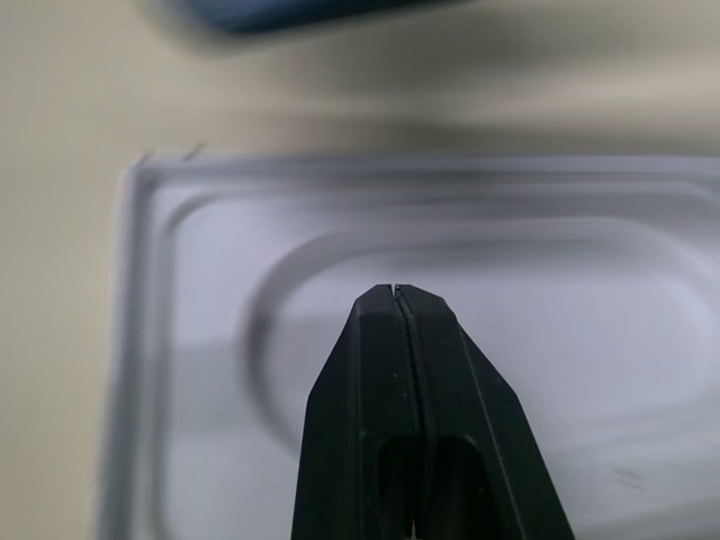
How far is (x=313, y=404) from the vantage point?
0.213 ft

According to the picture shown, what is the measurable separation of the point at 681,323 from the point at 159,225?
5.74 inches

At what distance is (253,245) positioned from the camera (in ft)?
0.366

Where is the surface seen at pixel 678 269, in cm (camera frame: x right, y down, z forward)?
(9.9, 0.0, 13.3)

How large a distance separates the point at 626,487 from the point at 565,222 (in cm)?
7.2

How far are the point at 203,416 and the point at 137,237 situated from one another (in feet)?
0.157

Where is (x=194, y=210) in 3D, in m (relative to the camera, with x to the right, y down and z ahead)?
(-0.041, -0.015, 0.114)

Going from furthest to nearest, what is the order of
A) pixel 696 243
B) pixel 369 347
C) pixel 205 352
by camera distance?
pixel 696 243 → pixel 205 352 → pixel 369 347

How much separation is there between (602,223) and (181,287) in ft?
0.400

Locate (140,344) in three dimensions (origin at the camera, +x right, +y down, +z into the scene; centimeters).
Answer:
(-4.6, 1.6, 9.5)

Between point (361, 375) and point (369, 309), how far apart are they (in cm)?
1.6

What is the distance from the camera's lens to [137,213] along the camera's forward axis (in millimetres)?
113

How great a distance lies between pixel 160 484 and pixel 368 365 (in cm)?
5.0

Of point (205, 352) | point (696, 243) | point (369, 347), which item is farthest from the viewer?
point (696, 243)

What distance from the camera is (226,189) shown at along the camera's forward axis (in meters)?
0.117

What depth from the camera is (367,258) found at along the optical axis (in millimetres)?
115

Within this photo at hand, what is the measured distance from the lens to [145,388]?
0.090 m

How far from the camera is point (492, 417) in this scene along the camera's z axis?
0.199ft

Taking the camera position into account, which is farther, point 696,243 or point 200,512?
point 696,243

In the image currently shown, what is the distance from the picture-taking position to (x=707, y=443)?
10.6cm

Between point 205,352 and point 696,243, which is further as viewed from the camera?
point 696,243

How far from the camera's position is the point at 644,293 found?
128 mm

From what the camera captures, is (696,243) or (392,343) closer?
(392,343)
